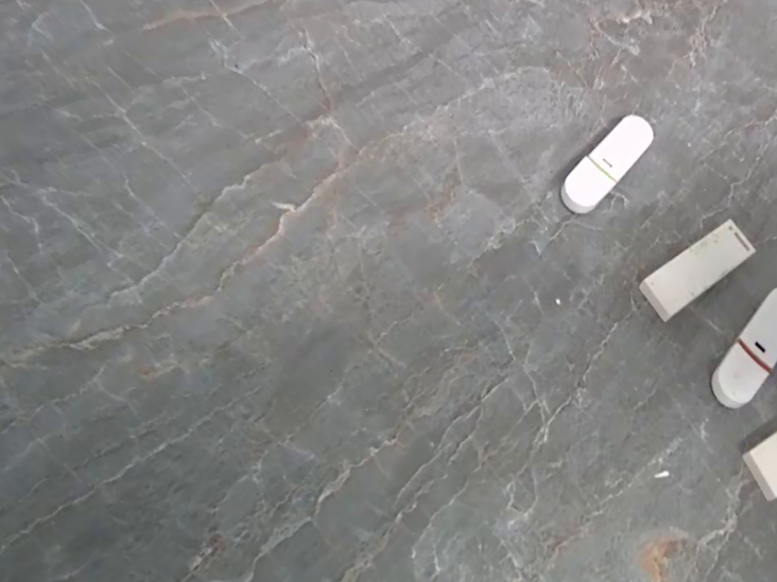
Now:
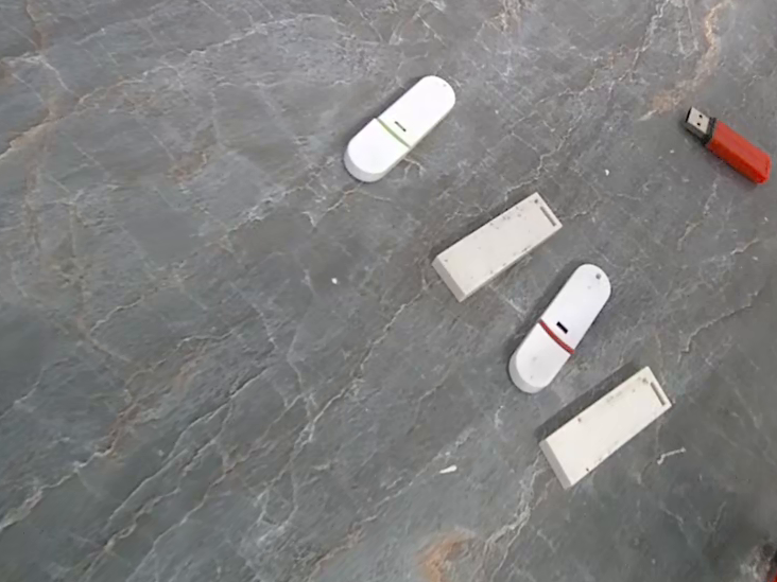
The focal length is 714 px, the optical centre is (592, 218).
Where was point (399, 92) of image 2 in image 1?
[604, 132]
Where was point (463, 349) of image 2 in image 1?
[669, 365]
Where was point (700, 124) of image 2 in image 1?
out of view
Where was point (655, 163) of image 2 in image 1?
out of view
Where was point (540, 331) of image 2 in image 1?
[739, 350]
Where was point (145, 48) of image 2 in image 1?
[404, 106]
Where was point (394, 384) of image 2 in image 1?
[612, 395]
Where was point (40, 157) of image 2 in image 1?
[335, 200]
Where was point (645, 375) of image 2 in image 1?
out of view
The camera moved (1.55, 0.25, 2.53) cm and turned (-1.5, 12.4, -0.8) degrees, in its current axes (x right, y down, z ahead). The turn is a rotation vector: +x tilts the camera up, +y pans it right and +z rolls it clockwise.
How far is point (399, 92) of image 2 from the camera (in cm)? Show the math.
In image 1: (604, 132)
Lens distortion: small
With the camera's turn undone = (604, 132) rotated by (1.5, -12.4, 0.8) degrees = (449, 110)
Parallax in x = 449 - 399 = 50 px
Pixels from centre = 449 - 592 = -143 px
Depth = (focal length * move right - pixels from centre * move ahead) / parallax = (714 * 1.55 - (-143) * 2.53) / 50 = (1106.7 - (-361.79)) / 50 = 1468.49 / 50 = 29.4 cm
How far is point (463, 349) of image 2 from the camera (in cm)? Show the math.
In image 1: (669, 365)
Lens distortion: small, but non-square pixels can throw off triangulation
Estimated depth: about 25.9 cm
